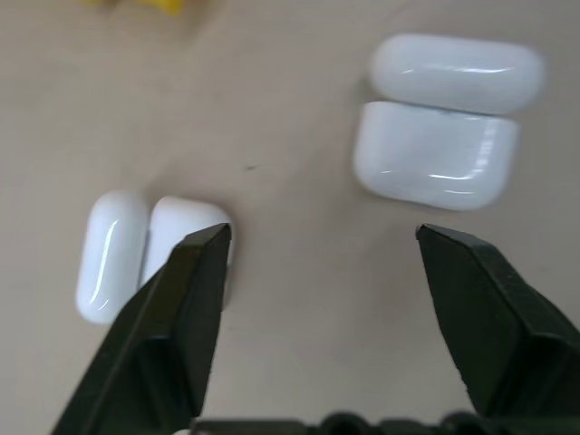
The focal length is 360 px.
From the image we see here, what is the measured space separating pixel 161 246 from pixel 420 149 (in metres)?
0.091

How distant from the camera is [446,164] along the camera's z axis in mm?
110

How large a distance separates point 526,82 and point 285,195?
0.267 ft

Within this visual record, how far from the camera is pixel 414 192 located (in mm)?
114

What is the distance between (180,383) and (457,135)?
0.101m

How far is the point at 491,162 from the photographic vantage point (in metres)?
0.106

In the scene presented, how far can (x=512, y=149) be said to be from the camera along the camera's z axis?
0.355ft

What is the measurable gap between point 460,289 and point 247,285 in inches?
2.79

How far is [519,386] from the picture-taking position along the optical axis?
66 mm

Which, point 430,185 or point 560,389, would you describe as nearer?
point 560,389

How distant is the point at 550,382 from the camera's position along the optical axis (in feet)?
0.203

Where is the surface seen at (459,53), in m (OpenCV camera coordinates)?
(0.051, -0.050, 0.107)

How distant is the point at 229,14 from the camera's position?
0.135 meters

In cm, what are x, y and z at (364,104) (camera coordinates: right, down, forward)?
(2.5, -3.9, 12.2)

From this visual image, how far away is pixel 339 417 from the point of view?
0.057 metres

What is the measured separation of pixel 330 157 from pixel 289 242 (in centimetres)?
3.3

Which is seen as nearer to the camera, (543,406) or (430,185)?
(543,406)

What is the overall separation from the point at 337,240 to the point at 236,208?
4.0 cm

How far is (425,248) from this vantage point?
0.329 ft

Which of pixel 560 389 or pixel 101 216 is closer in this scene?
pixel 560 389

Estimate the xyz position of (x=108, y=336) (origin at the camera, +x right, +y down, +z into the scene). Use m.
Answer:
(-0.033, 0.022, 0.063)
